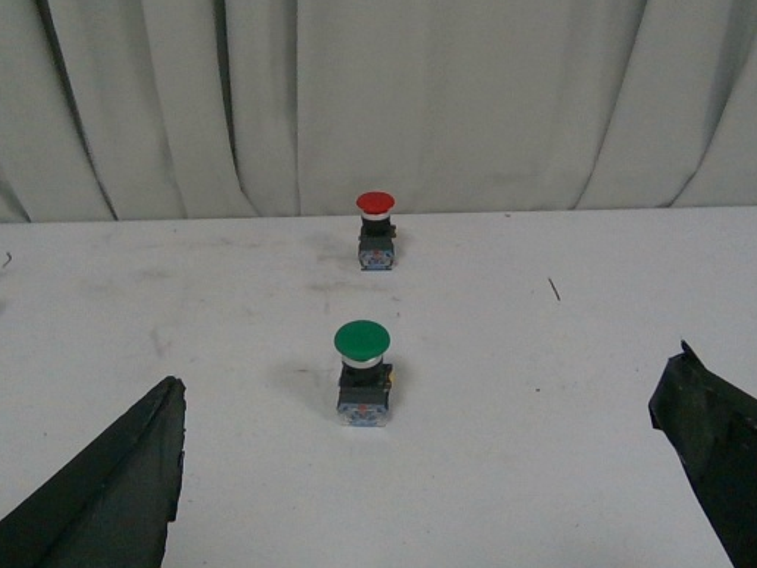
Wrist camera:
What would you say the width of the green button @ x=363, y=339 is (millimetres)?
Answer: Best guess: 36 millimetres.
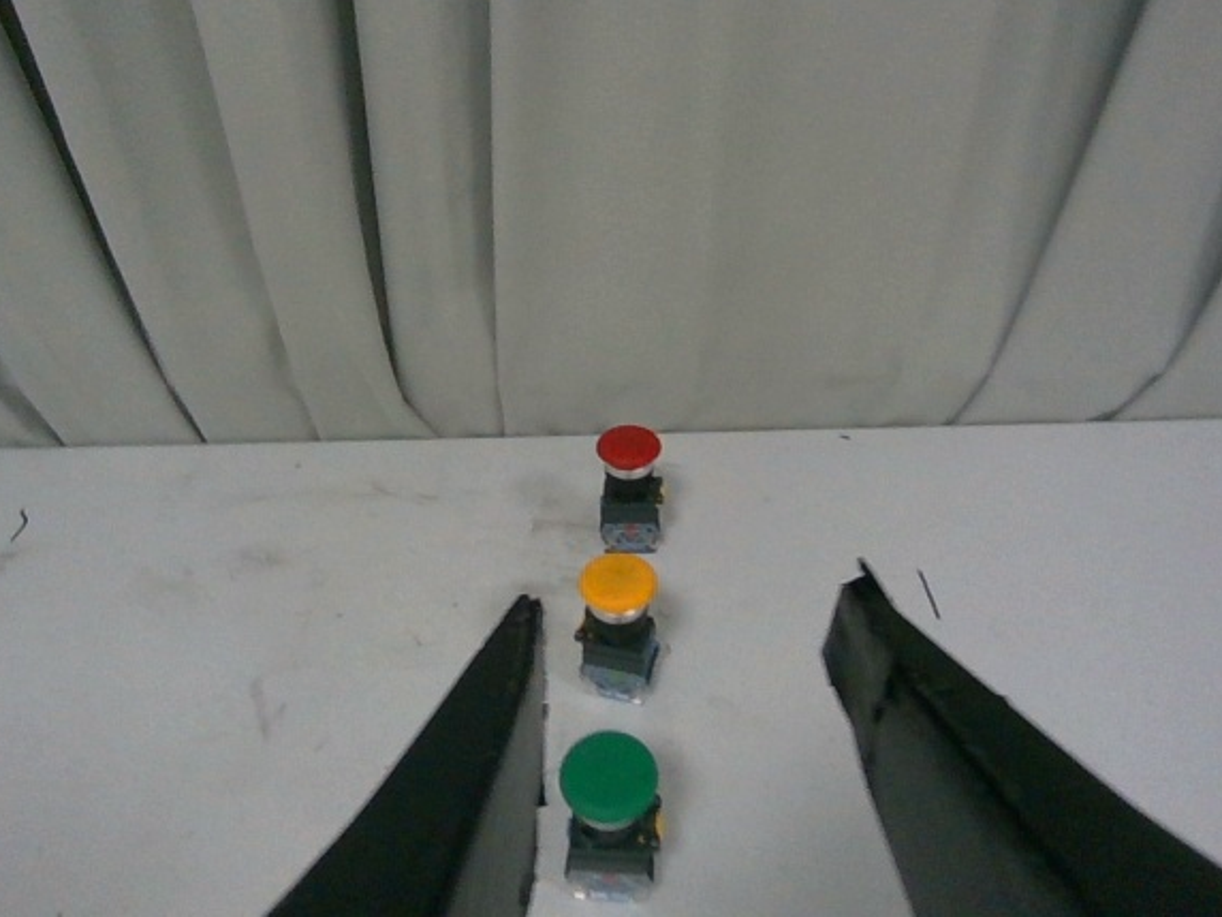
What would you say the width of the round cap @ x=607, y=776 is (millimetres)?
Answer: Best guess: 36 millimetres.
